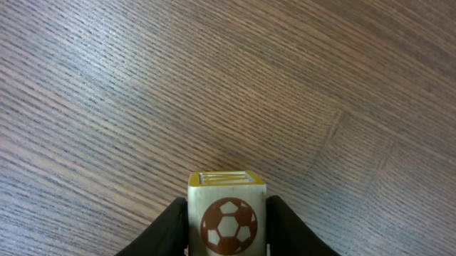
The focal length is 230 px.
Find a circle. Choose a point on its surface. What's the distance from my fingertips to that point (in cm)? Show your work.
Where the fingertips would meet: pixel (226, 210), depth ≈ 9.5 cm
Circle: pixel (229, 228), depth ≈ 7.5 cm
Forward = object depth - fingertip depth = 7.5 - 9.5 = -2.0 cm
Right of the fingertips ≈ 0.1 cm
Down from the fingertips ≈ -0.1 cm
Total distance = √(forward² + right² + down²) = √((-2.0)² + 0.1² + (-0.1)²) = 2.0 cm
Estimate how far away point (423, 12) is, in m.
0.136
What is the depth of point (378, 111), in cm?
13.1
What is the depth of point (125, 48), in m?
0.111
